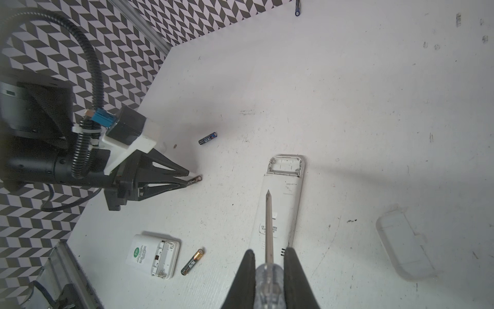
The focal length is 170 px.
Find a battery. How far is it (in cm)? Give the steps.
Pixel: (213, 135)
Opposite edges: (198, 143), (217, 133)
Apparent span = sqrt((217 - 198)^2 + (143 - 133)^2) = 21 px
Physical span ≈ 4.5 cm
Distance = focal length * physical span / apparent span = 170 * 4.5 / 21 = 36.4 cm
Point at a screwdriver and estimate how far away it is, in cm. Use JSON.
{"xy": [270, 292], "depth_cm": 6.3}
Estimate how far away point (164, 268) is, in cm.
28.2
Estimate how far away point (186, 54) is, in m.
0.578
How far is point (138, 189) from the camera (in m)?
0.262
